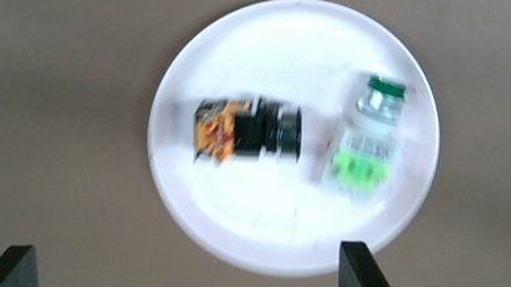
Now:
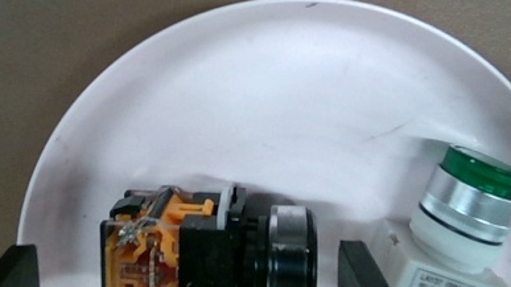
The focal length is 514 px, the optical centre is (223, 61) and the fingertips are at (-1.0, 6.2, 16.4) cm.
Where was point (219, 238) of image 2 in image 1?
[253, 120]
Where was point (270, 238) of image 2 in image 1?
[278, 120]
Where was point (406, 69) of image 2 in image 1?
[351, 35]
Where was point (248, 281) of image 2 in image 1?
[268, 141]
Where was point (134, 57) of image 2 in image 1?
[207, 31]
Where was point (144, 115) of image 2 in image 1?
[212, 60]
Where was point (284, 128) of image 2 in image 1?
[285, 65]
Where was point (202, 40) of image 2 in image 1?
[242, 21]
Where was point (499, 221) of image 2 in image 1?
[395, 111]
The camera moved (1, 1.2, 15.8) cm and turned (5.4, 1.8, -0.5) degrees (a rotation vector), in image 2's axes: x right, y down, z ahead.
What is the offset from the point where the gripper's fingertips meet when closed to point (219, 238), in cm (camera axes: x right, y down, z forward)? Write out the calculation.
Match in image 1: (253, 120)
Lens distortion: small
Corrected for the turn = (253, 120) rotated by (-5.4, -1.8, 0.5) degrees = (236, 170)
Parallax in y = 170 - 238 = -68 px
Pixels from centre = 170 - 61 = 109 px
Depth = (focal length · move down - pixels from centre · move ahead) / parallax = (514 · 1.2 - 109 · 15.8) / (-68) = (616.8 - 1722.2) / (-68) = -1105.4 / (-68) = 16.3 cm
Right of the camera = (x - centre x) · depth / focal length = (219 - 223) · 16.3 / 514 = -0.1 cm
Down from the camera = (y - centre y) · depth / focal length = (238 - 61) · 16.3 / 514 = 5.6 cm
From the fingertips = (right, down, depth) - fingertips = (-0.1, 5.6, 16.3) - (-1.0, 6.2, 16.4) = (0.9, -0.6, -0.1) cm
Between the fingers? yes
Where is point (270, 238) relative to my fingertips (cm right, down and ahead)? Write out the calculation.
Match in image 1: (278, 120)
Lens distortion: small
Corrected for the turn = (278, 120) rotated by (-5.4, -1.8, 0.5) degrees = (262, 170)
Parallax in y = 170 - 238 = -68 px
Pixels from centre = 170 - 61 = 109 px
Depth = (focal length · move down - pixels from centre · move ahead) / parallax = (514 · 1.2 - 109 · 15.8) / (-68) = (616.8 - 1722.2) / (-68) = -1105.4 / (-68) = 16.3 cm
Right of the camera = (x - centre x) · depth / focal length = (270 - 223) · 16.3 / 514 = 1.5 cm
Down from the camera = (y - centre y) · depth / focal length = (238 - 61) · 16.3 / 514 = 5.6 cm
From the fingertips = (right, down, depth) - fingertips = (1.5, 5.6, 16.3) - (-1.0, 6.2, 16.4) = (2.5, -0.6, -0.1) cm
Between the fingers? maybe
